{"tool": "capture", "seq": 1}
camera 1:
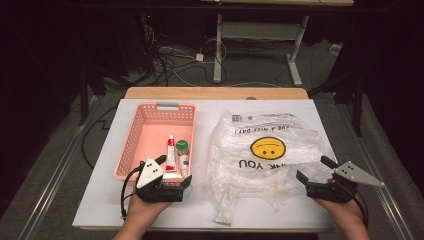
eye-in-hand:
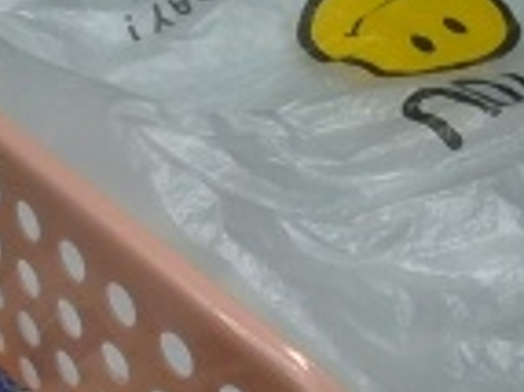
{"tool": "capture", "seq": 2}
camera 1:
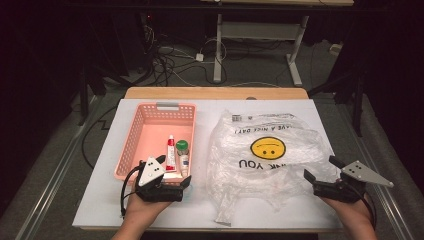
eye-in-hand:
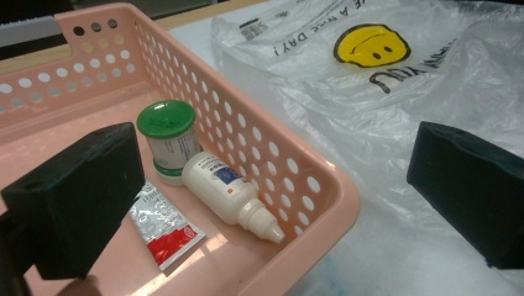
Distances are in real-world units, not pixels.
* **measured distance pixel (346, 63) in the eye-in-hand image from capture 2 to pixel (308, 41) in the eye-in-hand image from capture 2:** 6 centimetres
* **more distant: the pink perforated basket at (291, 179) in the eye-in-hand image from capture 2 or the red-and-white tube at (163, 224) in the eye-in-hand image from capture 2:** the red-and-white tube
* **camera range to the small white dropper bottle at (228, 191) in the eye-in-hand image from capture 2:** 17 centimetres
